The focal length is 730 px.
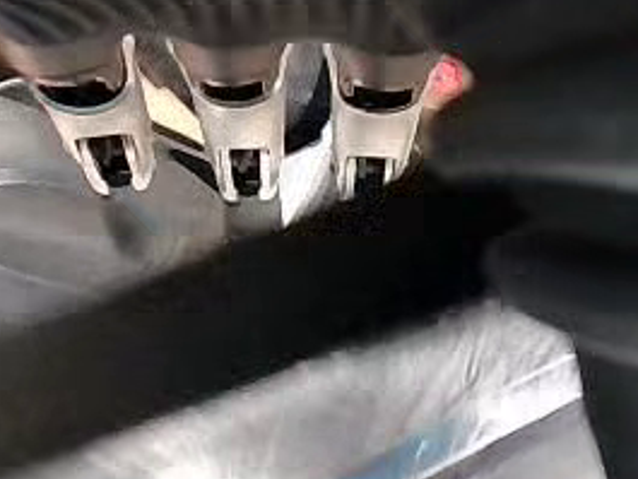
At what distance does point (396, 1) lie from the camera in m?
0.07

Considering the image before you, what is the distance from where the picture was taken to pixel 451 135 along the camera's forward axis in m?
0.07

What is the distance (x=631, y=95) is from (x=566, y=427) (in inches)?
2.30

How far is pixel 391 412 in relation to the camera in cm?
8.6

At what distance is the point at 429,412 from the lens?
8.8cm

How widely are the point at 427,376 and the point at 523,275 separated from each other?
27 millimetres

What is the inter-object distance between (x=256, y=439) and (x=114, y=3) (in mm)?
52

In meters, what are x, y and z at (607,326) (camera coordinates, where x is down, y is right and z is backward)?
(0.007, 0.022, -0.054)

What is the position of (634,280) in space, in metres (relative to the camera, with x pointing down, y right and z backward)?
(0.003, 0.023, -0.053)

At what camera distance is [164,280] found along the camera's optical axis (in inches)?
3.58

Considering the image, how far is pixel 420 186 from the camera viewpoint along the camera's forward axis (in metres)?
0.09

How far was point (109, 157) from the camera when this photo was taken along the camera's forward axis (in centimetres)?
15.1

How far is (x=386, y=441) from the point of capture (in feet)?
0.29

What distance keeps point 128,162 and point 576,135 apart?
0.11 meters

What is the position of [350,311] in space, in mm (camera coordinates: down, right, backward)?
(8, 4, -83)

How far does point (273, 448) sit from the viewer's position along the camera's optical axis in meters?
0.08
